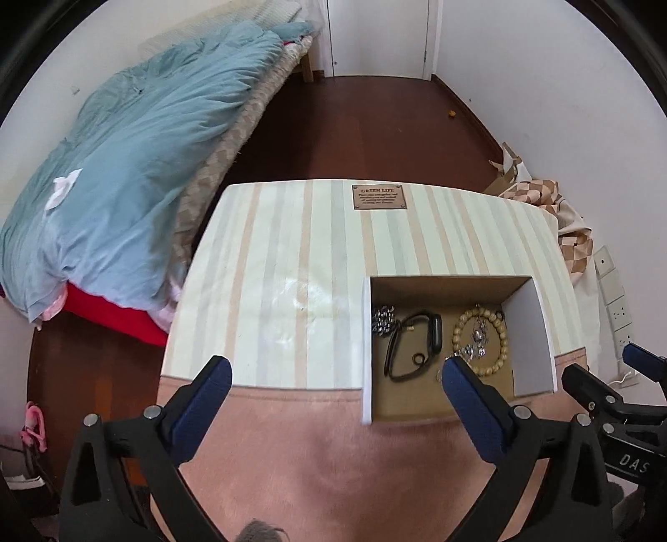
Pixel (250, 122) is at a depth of 562 millimetres.
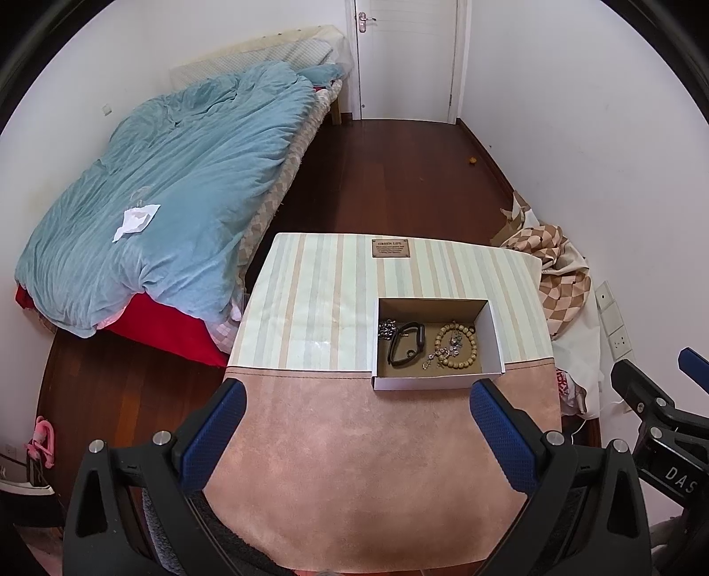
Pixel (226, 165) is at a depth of 538 millimetres.
